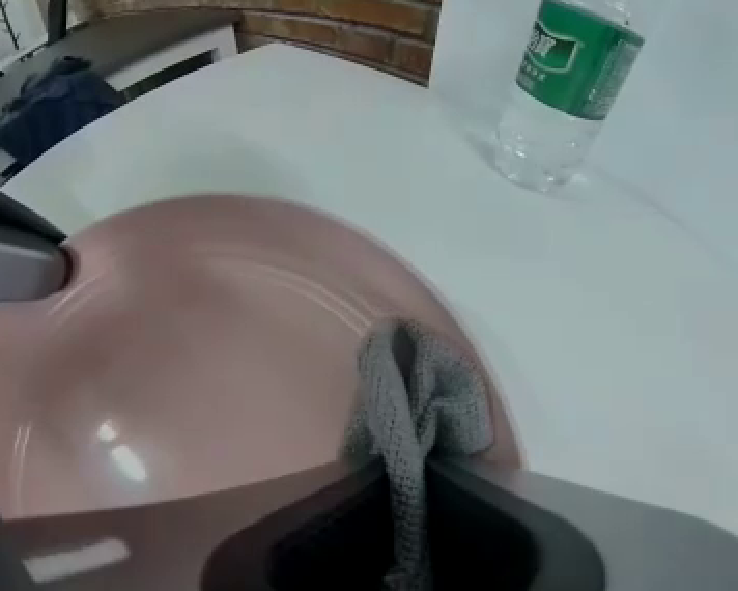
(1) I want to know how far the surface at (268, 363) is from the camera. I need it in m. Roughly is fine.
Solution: It's about 0.13 metres away.
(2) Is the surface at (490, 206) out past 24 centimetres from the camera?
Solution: No.
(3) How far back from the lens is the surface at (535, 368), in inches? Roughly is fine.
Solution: Close to 5 inches.
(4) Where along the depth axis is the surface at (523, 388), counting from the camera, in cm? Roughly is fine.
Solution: The depth is 13 centimetres.
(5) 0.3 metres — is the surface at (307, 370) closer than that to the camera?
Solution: Yes.
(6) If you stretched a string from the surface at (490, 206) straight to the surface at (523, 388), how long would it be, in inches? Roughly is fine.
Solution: Around 5 inches, point to point.
